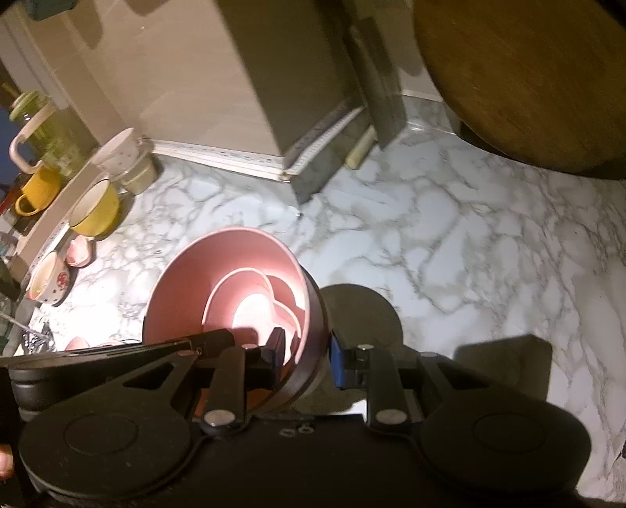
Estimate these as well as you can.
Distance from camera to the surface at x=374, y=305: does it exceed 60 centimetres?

No

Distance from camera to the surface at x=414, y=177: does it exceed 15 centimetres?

Yes

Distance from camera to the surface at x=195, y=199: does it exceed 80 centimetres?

No

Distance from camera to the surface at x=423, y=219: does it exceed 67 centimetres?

No

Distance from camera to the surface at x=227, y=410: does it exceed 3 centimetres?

Yes

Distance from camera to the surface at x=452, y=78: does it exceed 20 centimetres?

Yes

